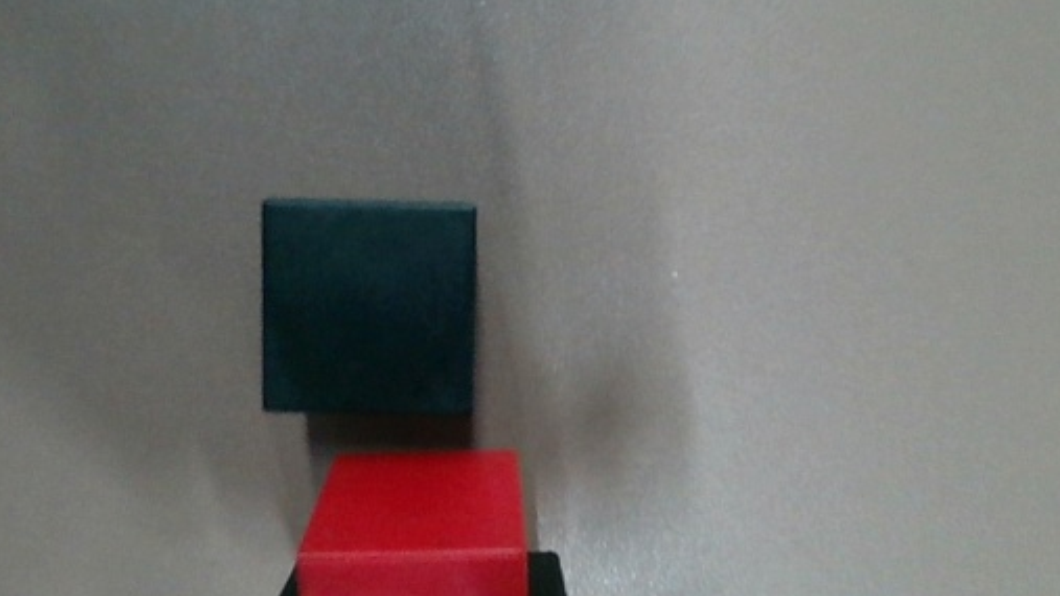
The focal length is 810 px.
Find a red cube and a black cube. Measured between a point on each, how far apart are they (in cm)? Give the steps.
Red cube: at (419, 580), depth ≈ 12.0 cm
Black cube: at (371, 306), depth ≈ 13.7 cm
Offset across the image ≈ 4.2 cm
Depth offset = 13.7 − 12.0 = 1.7 cm
Distance = √(offset across the image² + depth offset²) = √(4.2² + 1.7²) = 4.5 cm
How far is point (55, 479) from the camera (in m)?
0.168
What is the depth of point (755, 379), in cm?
16.7
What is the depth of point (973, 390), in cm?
16.7
